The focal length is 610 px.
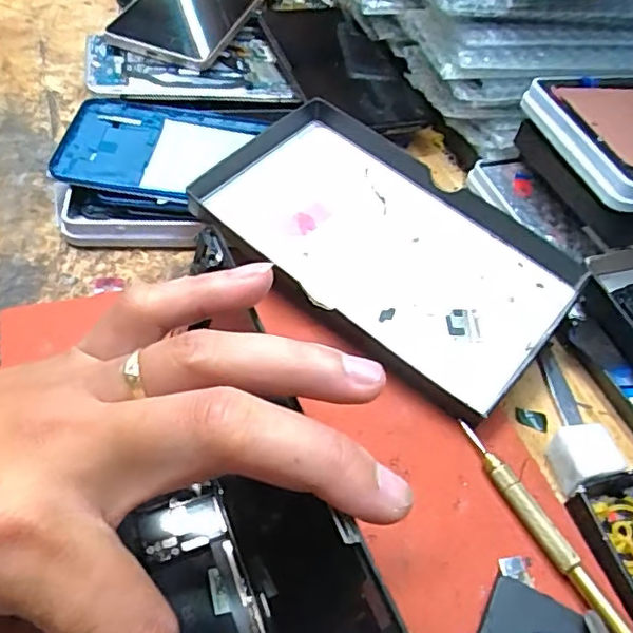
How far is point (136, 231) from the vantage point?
312mm

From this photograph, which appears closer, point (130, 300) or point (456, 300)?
point (130, 300)

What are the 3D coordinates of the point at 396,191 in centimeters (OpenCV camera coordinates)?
(4.3, -6.7, 32.8)

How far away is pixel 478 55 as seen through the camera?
0.339m

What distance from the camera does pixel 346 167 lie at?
33.4 cm

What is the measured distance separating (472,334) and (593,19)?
198 millimetres

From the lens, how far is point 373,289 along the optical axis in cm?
29.6

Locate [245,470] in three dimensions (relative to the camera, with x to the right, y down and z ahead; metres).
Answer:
(-0.017, 0.037, 0.145)

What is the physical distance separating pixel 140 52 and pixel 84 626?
36.9 cm

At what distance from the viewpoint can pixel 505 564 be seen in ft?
0.723

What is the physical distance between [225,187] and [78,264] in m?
0.085

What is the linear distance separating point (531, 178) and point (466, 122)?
54 mm

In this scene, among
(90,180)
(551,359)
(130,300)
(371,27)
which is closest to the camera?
(130,300)

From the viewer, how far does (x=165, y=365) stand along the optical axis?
16.2cm

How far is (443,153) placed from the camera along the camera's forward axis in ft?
1.310

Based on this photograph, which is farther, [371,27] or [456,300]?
[371,27]

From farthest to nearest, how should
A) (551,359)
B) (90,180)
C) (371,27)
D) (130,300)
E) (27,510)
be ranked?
(371,27) → (90,180) → (551,359) → (130,300) → (27,510)

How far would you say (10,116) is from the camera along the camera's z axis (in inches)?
15.15

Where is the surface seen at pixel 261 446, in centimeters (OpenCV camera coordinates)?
(-1.3, 3.0, 14.2)

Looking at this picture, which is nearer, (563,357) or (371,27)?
(563,357)

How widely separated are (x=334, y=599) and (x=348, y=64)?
1.258 ft

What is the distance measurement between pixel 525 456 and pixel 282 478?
148 mm

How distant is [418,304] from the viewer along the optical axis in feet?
0.961
